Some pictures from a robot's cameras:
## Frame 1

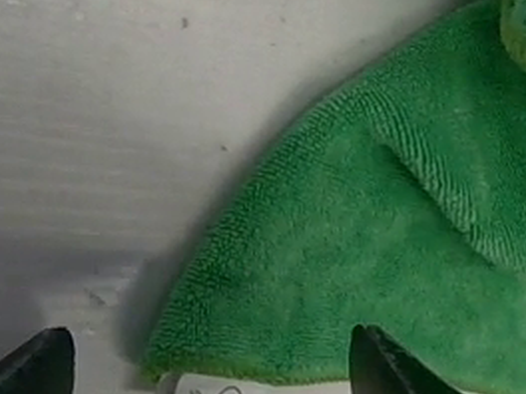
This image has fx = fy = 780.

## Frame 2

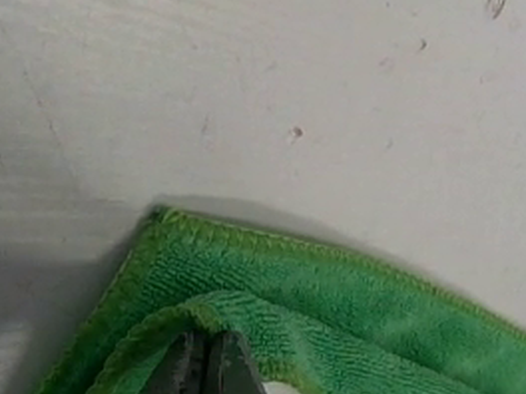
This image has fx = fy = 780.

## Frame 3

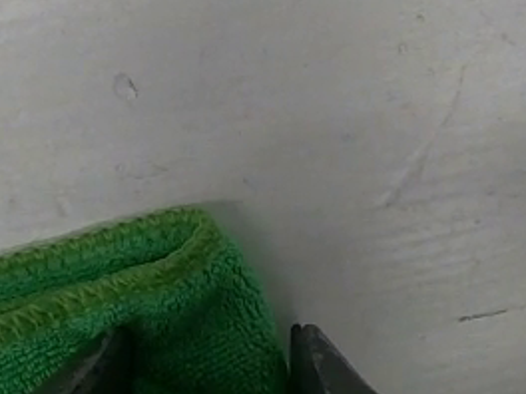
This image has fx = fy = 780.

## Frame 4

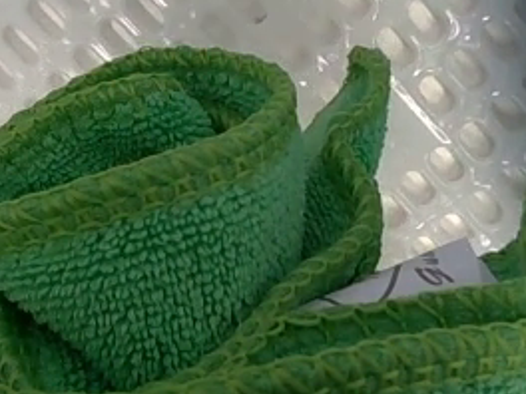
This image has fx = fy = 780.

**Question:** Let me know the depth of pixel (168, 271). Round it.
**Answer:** 8 cm

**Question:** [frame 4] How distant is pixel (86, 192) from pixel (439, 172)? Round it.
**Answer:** 14 cm

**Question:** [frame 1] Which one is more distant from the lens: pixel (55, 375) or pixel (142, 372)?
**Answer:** pixel (142, 372)

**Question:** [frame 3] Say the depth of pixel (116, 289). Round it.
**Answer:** 14 cm

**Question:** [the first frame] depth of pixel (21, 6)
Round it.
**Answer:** 13 cm

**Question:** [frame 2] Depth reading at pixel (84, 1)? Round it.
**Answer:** 14 cm

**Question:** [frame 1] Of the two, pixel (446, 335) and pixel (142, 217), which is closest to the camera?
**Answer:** pixel (142, 217)

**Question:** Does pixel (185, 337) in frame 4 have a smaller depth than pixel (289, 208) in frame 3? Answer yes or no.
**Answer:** yes

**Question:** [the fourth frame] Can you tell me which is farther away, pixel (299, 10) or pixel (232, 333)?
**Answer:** pixel (299, 10)

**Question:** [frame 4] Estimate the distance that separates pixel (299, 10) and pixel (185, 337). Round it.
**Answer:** 13 cm

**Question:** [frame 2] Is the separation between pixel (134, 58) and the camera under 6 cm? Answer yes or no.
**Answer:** no

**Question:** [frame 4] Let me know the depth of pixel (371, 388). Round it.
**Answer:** 7 cm

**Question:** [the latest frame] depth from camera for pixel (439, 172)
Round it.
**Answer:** 20 cm

